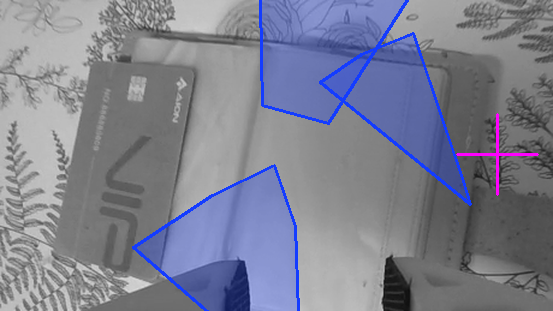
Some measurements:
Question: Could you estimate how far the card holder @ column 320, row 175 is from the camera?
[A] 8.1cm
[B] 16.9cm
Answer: B

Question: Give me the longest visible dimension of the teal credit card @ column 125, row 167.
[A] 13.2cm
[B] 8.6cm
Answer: B

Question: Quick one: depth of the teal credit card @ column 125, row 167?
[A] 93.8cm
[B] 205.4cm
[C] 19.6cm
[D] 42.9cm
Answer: C

